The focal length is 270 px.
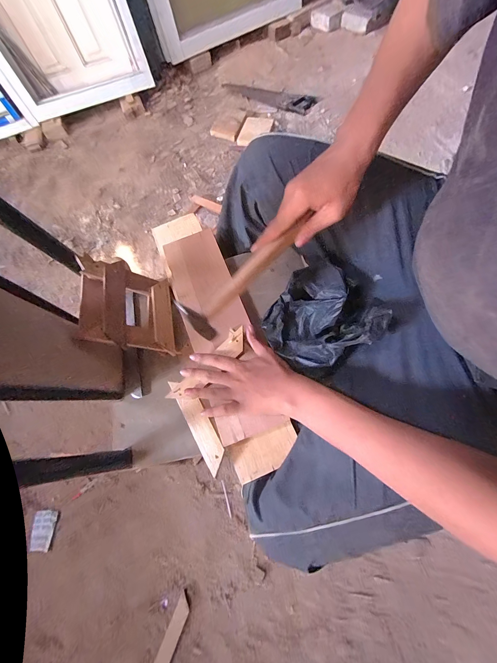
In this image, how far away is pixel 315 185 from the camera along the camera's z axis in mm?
322

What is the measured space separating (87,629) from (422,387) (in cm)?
96.5

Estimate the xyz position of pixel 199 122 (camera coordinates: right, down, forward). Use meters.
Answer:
(-0.282, -1.196, 1.528)

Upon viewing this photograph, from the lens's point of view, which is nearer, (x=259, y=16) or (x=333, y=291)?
(x=333, y=291)

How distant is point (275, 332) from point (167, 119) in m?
1.770

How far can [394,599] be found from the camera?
65.8 centimetres

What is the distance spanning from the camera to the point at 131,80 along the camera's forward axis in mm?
1589

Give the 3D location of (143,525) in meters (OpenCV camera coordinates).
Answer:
(-0.294, 0.542, 0.744)

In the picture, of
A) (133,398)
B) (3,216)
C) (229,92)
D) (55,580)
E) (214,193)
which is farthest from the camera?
(229,92)

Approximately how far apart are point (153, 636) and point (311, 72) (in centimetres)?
248.7

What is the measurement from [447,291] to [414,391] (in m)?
0.145

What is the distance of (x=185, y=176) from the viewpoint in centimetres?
137.4

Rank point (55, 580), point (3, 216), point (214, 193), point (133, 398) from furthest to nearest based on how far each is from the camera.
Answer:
point (214, 193) > point (55, 580) > point (133, 398) > point (3, 216)

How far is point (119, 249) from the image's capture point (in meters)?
1.239

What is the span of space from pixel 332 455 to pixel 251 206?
1.410ft

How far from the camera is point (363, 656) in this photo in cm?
61.2

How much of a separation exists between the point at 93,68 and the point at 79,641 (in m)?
2.543

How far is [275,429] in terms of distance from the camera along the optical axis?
434mm

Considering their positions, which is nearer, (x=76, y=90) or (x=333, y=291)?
(x=333, y=291)

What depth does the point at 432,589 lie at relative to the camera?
26.05 inches

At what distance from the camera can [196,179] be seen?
1355mm

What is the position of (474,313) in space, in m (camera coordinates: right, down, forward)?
(0.207, -0.017, 0.245)

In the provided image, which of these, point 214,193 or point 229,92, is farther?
point 229,92
